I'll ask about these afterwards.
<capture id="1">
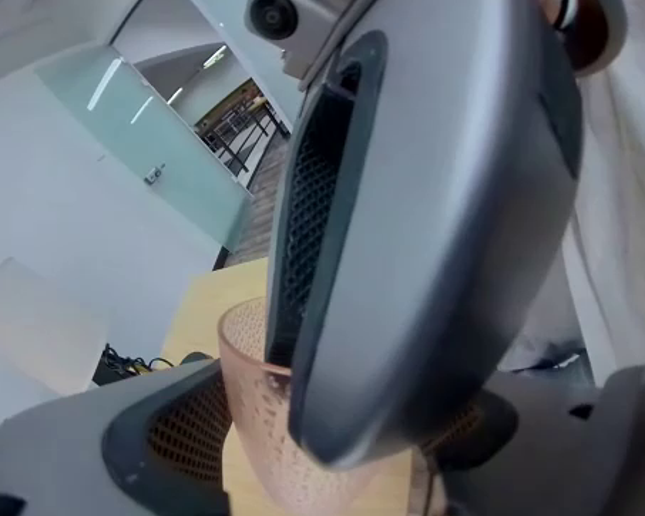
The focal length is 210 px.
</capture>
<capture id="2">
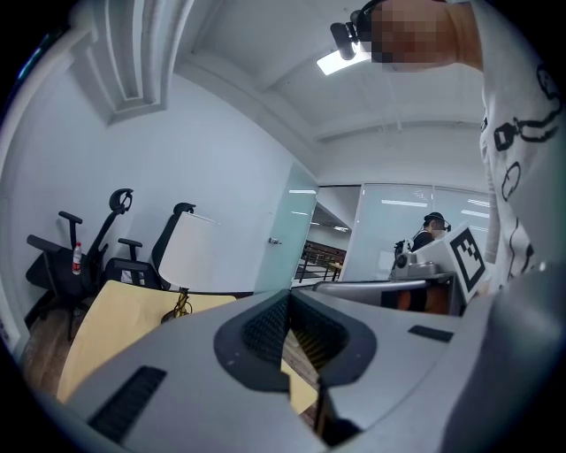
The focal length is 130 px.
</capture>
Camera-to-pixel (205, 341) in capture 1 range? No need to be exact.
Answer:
Around 0.4 meters.
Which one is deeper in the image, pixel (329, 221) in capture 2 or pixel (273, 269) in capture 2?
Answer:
Pixel (329, 221) in capture 2.
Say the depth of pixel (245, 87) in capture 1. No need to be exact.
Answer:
Around 2.9 meters.
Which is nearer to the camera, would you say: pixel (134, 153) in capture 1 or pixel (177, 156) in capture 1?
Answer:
Pixel (134, 153) in capture 1.
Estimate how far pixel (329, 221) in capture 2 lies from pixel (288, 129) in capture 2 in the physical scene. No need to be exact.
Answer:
Around 2.9 meters.
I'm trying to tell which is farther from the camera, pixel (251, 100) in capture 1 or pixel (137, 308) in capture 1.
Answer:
Pixel (251, 100) in capture 1.
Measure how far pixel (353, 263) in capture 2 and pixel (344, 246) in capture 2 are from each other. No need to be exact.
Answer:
Around 2.2 meters.
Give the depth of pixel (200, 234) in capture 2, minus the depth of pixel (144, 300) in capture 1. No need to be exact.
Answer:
-0.9 meters.
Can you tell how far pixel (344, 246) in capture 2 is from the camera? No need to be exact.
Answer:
Around 3.9 meters.
